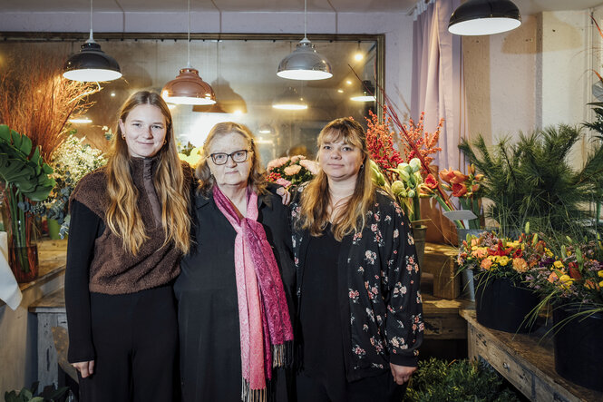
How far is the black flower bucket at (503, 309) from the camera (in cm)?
173.6
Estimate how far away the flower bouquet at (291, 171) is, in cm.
213.7
